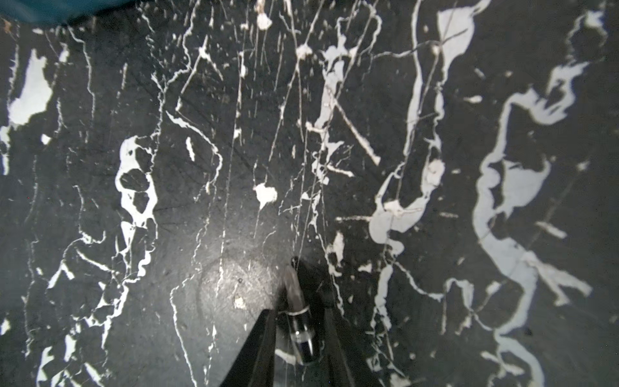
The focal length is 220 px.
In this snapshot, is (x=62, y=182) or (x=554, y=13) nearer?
(x=554, y=13)

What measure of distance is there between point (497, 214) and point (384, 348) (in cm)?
6.9

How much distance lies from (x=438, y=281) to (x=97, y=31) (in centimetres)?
20.1

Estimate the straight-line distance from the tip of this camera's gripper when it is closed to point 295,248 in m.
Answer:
0.03

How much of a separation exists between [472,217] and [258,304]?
99 millimetres

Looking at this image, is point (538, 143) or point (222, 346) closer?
point (538, 143)

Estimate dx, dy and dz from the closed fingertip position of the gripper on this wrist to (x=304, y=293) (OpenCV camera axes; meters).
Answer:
(0.001, -0.009, 0.004)

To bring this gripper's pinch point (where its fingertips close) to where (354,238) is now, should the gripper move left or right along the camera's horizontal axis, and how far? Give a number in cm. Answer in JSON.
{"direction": "right", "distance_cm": 2.3}

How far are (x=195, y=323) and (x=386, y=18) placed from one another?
0.16 metres

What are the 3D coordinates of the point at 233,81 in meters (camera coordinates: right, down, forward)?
(-0.031, -0.050, 0.102)

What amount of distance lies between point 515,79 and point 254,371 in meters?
0.13

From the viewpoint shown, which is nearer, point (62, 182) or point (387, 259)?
point (387, 259)

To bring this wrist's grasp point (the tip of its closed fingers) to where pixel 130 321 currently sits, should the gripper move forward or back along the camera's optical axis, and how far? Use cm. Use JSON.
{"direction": "forward", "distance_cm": 2.1}

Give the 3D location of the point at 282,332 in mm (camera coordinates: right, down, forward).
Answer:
(-8, 59, 101)

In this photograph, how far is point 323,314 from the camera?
0.10 metres

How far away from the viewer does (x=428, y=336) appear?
0.09 m

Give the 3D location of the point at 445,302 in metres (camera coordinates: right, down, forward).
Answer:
(0.060, 0.041, 0.089)

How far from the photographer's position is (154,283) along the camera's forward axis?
11.2 centimetres

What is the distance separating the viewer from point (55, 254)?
0.12 meters

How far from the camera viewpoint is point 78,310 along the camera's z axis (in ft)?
0.40

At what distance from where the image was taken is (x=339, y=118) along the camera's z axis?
94mm

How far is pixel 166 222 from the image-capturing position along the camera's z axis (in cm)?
11.0

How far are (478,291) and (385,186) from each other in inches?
2.11

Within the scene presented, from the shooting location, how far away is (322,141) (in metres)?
0.10

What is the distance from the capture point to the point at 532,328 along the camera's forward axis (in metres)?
0.08
